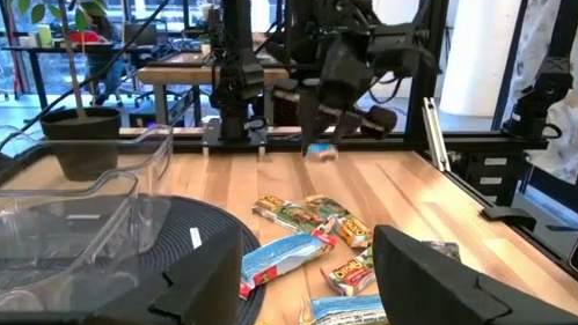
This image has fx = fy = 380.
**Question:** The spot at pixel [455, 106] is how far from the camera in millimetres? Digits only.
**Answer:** 3908

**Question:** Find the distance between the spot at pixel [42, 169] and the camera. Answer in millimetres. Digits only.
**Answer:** 618

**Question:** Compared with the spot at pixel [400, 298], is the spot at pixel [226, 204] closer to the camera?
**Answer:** no

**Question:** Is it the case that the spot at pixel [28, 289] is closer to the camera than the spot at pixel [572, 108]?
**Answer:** yes

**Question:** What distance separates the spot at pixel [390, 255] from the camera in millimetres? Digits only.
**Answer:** 92

